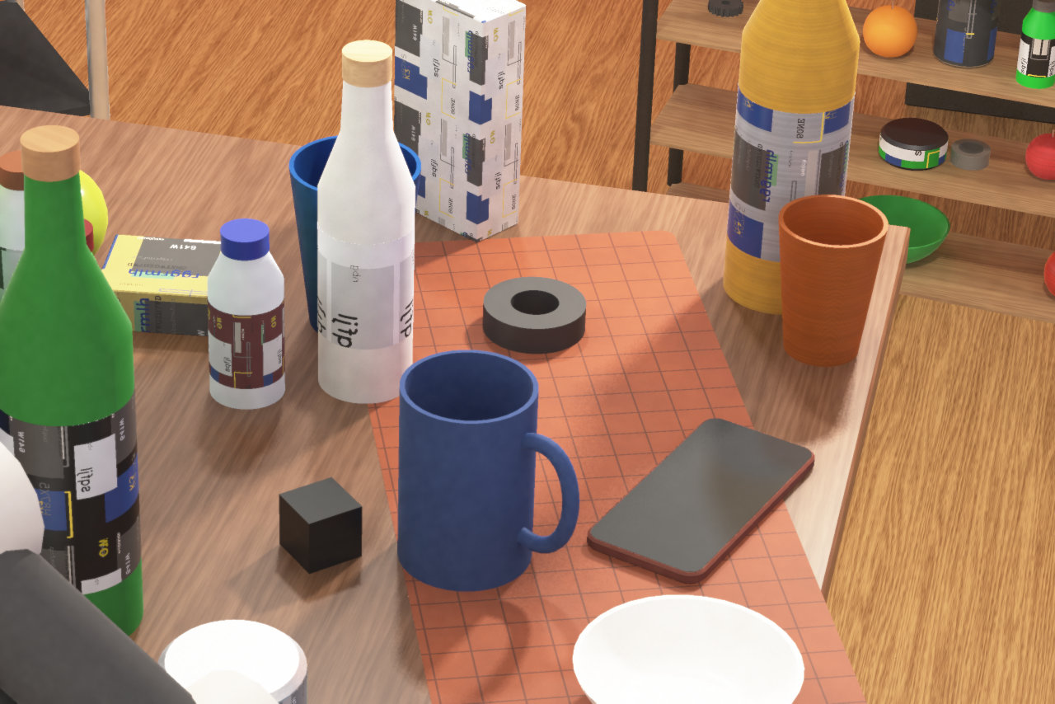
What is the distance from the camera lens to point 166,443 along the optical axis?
1.86m

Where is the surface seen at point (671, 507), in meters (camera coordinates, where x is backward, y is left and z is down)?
(-1.801, -0.086, 0.093)

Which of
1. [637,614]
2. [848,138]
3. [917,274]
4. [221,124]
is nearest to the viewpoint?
[637,614]

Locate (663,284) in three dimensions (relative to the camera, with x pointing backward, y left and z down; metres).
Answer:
(-2.044, -0.092, -0.045)

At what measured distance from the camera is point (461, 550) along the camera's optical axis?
172.0cm

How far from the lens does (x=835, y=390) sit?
76.24 inches

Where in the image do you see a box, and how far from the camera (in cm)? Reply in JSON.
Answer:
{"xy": [162, 282], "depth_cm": 196.5}

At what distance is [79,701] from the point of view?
4.081ft

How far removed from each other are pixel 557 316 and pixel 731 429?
0.514 feet

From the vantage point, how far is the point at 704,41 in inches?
146.82

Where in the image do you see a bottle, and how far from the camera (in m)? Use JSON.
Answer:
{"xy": [246, 319], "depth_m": 1.860}

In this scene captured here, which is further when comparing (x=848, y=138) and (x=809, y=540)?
(x=848, y=138)

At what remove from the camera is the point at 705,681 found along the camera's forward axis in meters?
1.67

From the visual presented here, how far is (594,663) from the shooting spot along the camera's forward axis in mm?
1652

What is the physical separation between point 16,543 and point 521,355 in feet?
2.48

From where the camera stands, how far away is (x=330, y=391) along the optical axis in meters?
1.91

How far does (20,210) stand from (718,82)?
2499 mm

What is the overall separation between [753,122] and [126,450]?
0.53 m

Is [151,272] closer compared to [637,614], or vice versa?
[637,614]
